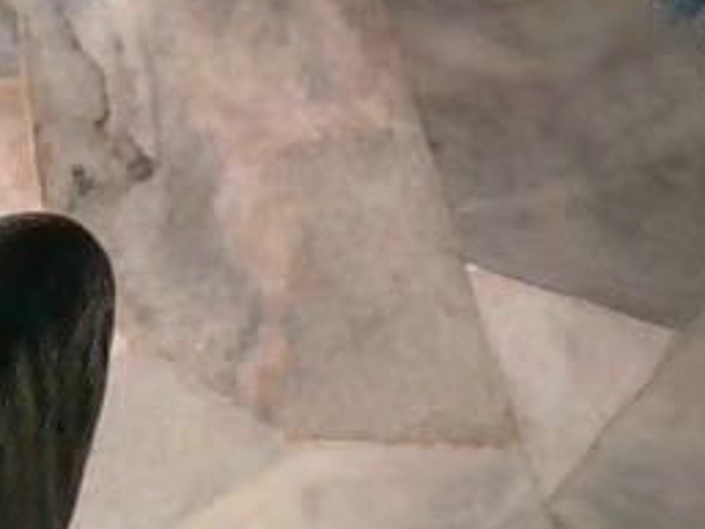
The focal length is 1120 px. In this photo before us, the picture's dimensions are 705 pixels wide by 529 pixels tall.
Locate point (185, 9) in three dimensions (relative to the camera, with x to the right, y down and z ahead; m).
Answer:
(-0.144, -0.220, 0.948)

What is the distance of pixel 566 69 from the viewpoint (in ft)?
3.119

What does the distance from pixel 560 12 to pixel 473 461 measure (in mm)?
425

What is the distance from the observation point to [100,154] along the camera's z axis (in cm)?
87.6

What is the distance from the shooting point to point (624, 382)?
82.8 centimetres

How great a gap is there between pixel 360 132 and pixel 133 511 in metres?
0.347

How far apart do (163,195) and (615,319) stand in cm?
36.4

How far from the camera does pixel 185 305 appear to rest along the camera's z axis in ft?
2.704

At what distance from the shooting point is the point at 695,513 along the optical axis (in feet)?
2.589

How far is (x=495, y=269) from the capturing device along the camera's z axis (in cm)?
85.9

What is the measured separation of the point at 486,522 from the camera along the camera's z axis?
775 millimetres

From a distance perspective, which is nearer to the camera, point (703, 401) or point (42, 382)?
point (42, 382)

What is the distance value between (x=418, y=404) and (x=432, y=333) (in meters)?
0.057

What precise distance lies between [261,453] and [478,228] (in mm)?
247

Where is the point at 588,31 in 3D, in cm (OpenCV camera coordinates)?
(21.1, -20.9, 97.2)

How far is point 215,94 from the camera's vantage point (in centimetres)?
91.0

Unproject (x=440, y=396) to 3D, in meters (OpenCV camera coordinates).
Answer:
(0.065, 0.096, 0.812)

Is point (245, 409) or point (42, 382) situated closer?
point (42, 382)

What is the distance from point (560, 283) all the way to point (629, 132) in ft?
0.531

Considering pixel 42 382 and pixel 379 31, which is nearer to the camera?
pixel 42 382

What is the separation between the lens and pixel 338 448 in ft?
2.591
